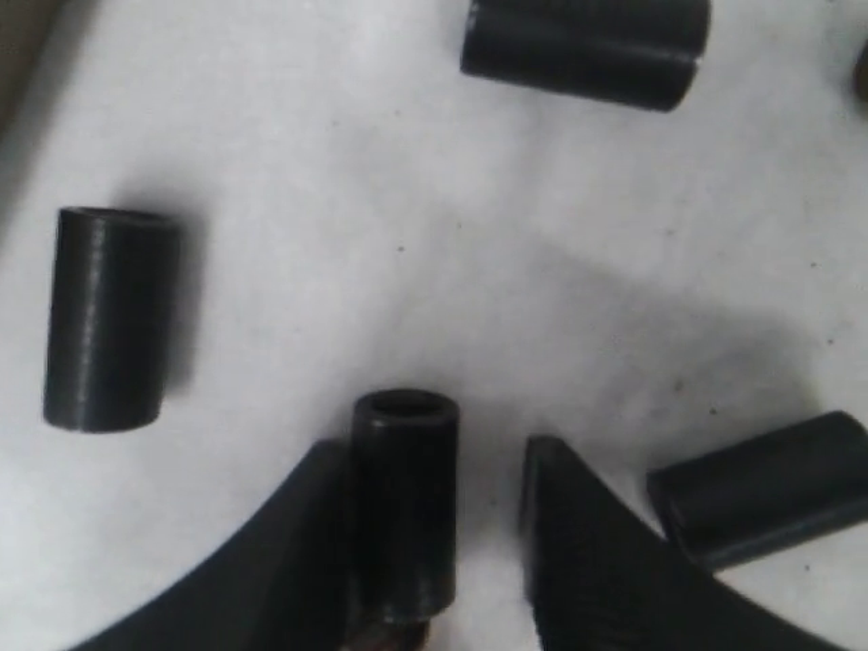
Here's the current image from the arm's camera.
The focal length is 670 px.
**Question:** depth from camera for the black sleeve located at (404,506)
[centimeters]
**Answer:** Maybe 10.4cm.

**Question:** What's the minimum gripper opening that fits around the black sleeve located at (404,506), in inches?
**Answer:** Approximately 0.6in.

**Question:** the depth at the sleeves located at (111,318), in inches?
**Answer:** 3.9in from the camera.

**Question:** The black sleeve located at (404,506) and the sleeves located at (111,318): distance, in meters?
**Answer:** I get 0.052m.

